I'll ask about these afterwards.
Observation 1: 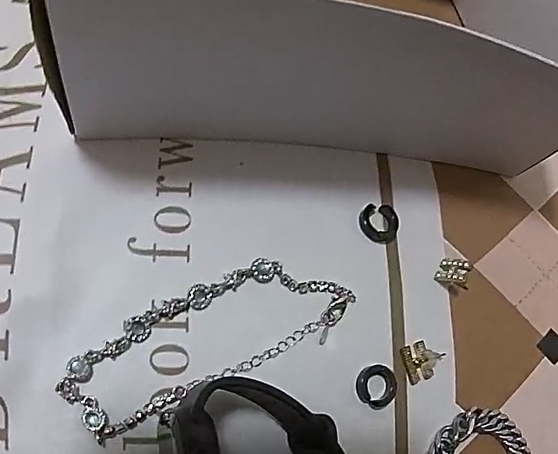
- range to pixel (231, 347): 14 centimeters
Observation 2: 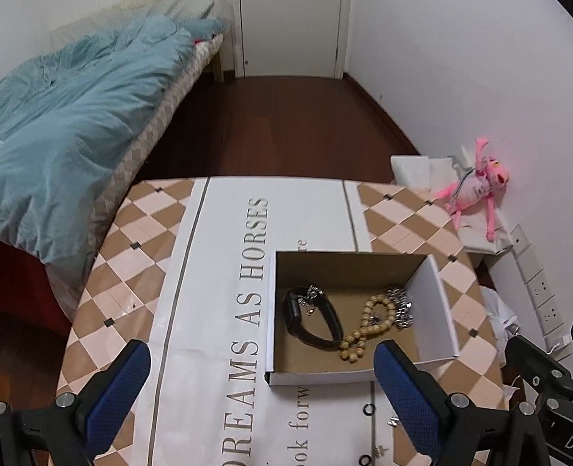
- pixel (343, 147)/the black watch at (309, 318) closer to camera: The black watch at (309, 318)
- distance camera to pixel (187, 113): 160 centimeters
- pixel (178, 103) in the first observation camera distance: 14 centimeters
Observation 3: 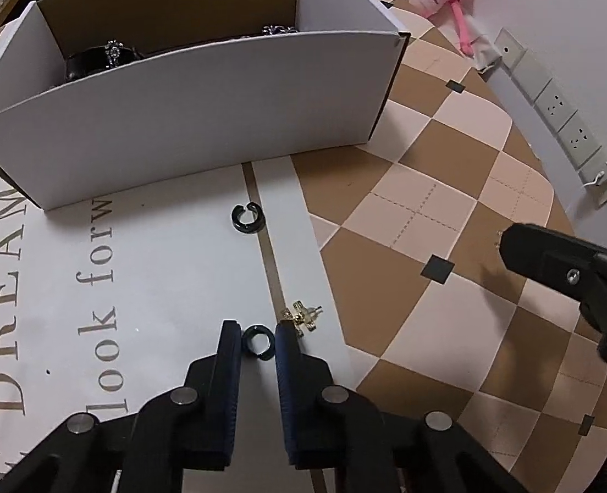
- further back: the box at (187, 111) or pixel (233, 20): Pixel (233, 20)
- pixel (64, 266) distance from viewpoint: 13 centimeters
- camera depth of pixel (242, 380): 12 centimeters
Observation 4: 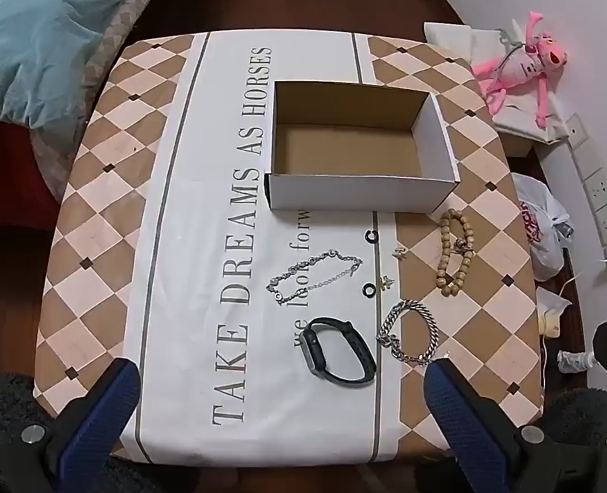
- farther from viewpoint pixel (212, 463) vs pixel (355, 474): Pixel (355, 474)
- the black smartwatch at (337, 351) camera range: 31 centimeters
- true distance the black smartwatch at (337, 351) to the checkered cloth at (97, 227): 29 centimeters
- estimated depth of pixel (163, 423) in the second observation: 20 centimeters
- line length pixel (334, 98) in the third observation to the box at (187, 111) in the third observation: 6 centimeters
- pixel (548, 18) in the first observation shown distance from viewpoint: 16 centimeters
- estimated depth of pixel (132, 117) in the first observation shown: 15 centimeters
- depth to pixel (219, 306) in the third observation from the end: 30 centimeters
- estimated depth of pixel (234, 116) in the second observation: 156 centimeters
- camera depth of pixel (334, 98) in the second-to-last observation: 13 centimeters
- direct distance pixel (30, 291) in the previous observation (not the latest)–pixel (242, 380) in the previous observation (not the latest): 11 centimeters
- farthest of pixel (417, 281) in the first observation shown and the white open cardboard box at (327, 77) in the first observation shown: Pixel (417, 281) in the first observation shown
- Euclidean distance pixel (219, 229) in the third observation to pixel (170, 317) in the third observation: 4 centimeters
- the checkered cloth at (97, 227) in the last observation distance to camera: 33 centimeters
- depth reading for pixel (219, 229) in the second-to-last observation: 14 centimeters
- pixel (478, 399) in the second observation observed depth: 23 centimeters
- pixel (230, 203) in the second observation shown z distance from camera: 41 centimeters
